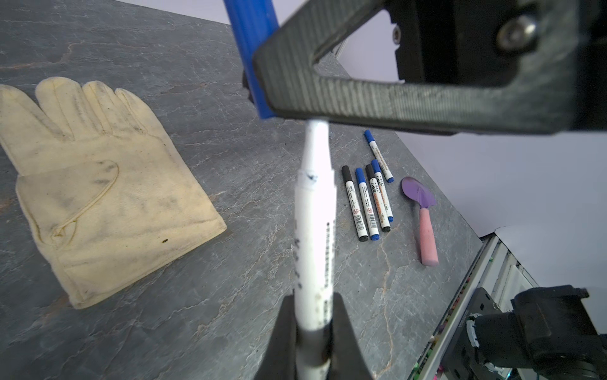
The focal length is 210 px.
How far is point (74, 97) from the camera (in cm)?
24.5
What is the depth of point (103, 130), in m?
0.244
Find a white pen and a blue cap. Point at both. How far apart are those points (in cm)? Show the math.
White pen: at (315, 187), depth ~ 5.8 cm
Blue cap: at (359, 170), depth ~ 41.8 cm
Difference across the image ~ 10.3 cm
Depth difference = 41.8 - 5.8 = 36.0 cm
Distance = sqrt(difference across the image**2 + depth difference**2) = sqrt(10.3**2 + 36.0**2) = 37.4 cm
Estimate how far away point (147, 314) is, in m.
0.189
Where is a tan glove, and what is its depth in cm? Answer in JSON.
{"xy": [117, 206], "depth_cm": 21.7}
